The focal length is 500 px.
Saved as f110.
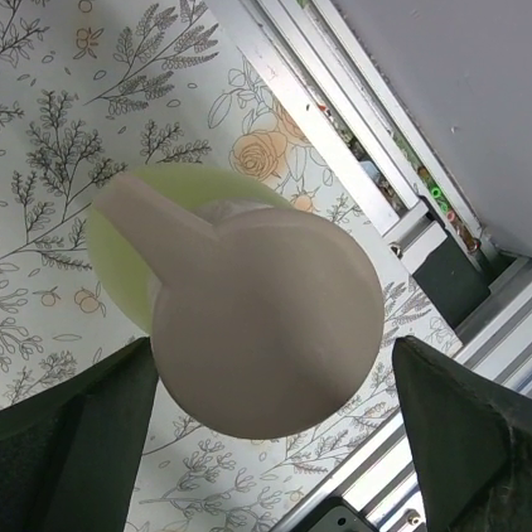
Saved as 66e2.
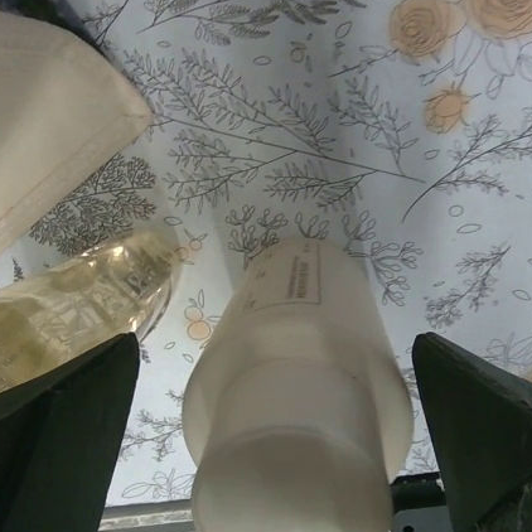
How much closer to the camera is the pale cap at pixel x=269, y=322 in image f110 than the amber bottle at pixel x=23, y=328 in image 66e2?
22 millimetres
